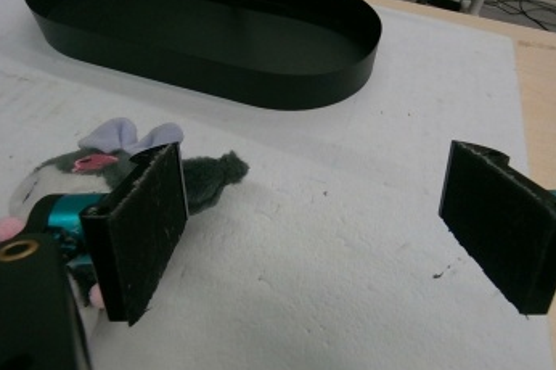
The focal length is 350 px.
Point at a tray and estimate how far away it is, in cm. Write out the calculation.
Location: (270, 49)
Edges: (57, 49), (375, 49)
Span in the image = 375 - 57 = 318 px
Physical span ~ 25.4 cm
Depth = focal length * physical span / span in the image = 350 * 25.4 / 318 = 28.0 cm
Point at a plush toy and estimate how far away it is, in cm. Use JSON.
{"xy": [89, 169], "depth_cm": 13.9}
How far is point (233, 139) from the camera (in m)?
0.229
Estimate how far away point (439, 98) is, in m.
0.270
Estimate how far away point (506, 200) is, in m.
0.080
